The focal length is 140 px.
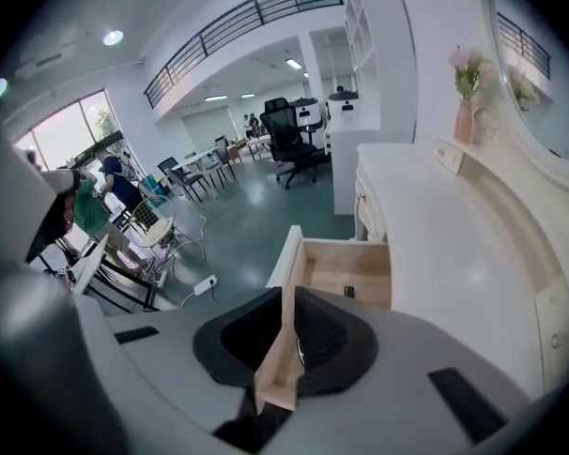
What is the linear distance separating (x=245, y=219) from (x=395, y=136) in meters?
1.728

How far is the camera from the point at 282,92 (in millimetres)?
4209

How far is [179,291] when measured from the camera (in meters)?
1.257

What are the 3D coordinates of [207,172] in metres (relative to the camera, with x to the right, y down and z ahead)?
(-1.469, -1.030, 2.369)

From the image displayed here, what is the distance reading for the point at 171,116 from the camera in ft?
11.884

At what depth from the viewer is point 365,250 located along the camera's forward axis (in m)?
0.284

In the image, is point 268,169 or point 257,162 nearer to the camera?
point 268,169

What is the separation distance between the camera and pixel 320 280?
0.336 metres

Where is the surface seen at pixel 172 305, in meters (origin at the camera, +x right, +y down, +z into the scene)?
(-1.162, 0.822, 1.157)

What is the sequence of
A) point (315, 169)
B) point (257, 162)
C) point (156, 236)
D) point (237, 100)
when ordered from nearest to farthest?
point (156, 236) → point (315, 169) → point (257, 162) → point (237, 100)

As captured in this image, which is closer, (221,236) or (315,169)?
(221,236)

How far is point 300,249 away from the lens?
323 millimetres

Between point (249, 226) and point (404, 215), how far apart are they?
5.159 ft

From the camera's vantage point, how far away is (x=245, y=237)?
1.543 m

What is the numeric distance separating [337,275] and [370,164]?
1.195ft

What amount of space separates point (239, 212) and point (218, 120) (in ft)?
17.045

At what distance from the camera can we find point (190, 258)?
156.0cm

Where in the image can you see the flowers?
[466, 73]
